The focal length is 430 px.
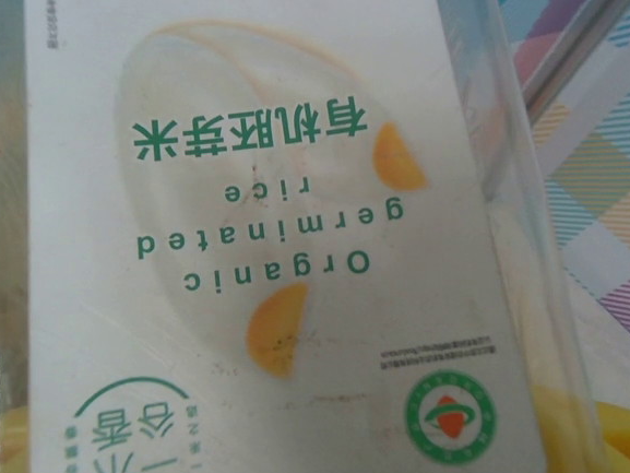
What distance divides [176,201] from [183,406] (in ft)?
0.091

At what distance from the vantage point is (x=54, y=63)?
6.5 cm

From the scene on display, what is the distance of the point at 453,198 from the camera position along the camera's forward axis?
0.061m

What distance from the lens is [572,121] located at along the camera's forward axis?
22.53 inches

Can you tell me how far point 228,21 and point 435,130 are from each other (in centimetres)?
3.6

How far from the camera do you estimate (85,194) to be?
60 mm

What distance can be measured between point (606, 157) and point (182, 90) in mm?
637

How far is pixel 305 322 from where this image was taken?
5.7cm

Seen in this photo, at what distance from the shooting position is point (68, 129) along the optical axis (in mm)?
62

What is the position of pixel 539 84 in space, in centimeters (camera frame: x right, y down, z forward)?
(29.3, -19.8, 56.0)

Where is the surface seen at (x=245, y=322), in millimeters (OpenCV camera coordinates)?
(-9, 12, 57)

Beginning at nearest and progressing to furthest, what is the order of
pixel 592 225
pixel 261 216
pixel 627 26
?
pixel 261 216, pixel 627 26, pixel 592 225

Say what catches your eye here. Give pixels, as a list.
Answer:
- bottle [500, 179]

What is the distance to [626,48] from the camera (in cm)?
49.9

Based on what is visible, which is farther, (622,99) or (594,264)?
(594,264)

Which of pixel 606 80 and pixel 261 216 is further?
pixel 606 80

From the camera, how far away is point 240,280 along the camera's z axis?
5.8cm
